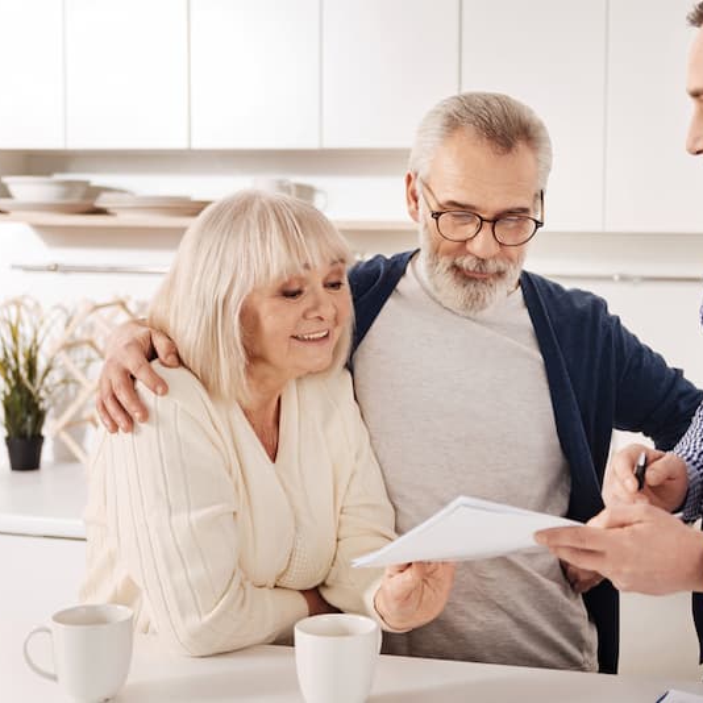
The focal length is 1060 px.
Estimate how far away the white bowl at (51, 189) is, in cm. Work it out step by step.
Endpoints: (1, 182), (91, 185)
Actual size: about 24.4 cm
Size in the image = sqrt((91 - 1)^2 + (185 - 182)^2) = 90 px
Depth = focal length * actual size / size in the image = 1060 * 24.4 / 90 = 287.4 cm
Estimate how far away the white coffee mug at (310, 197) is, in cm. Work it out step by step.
Endpoints: (293, 184), (328, 203)
Actual size: about 11.0 cm
Size in the image = sqrt((328 - 293)^2 + (203 - 184)^2) = 40 px
Depth = focal length * actual size / size in the image = 1060 * 11.0 / 40 = 291.5 cm
